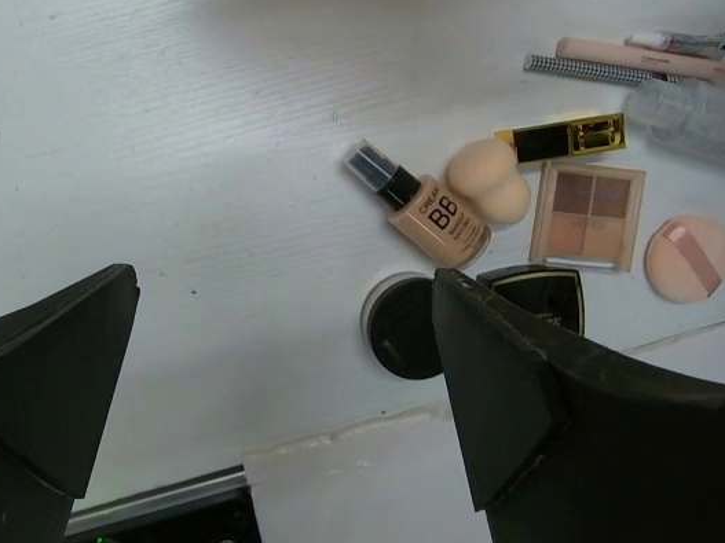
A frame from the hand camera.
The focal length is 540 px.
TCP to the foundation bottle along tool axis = 11.6 cm
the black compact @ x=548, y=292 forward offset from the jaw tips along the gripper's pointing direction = 9.9 cm
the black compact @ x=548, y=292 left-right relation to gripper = right
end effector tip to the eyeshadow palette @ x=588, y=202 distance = 27.9 cm
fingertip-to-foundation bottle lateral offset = right 7.9 cm
